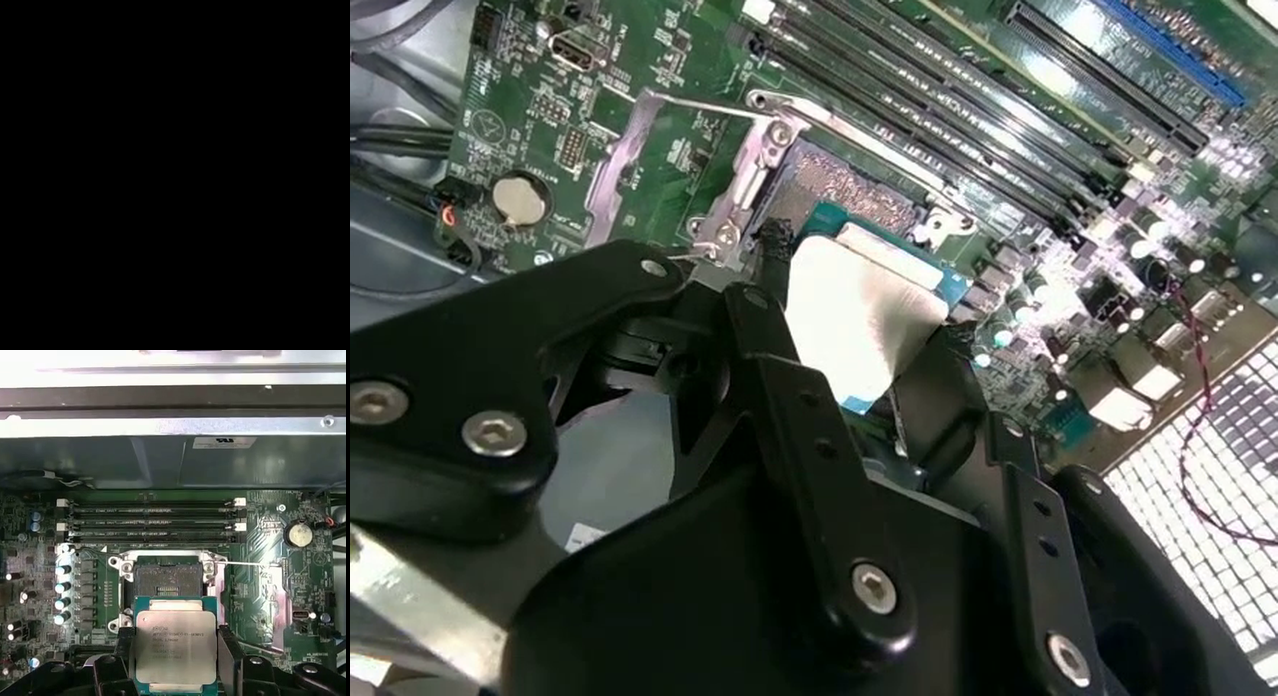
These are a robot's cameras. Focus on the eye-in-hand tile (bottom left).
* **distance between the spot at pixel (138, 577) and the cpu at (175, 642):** 99 mm
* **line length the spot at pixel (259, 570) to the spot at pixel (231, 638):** 121 mm
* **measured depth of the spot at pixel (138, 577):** 243 mm
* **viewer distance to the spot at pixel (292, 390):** 104 mm
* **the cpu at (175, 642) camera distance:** 150 mm
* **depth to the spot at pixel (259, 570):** 250 mm
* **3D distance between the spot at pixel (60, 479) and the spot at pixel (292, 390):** 174 mm
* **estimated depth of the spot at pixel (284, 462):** 178 mm
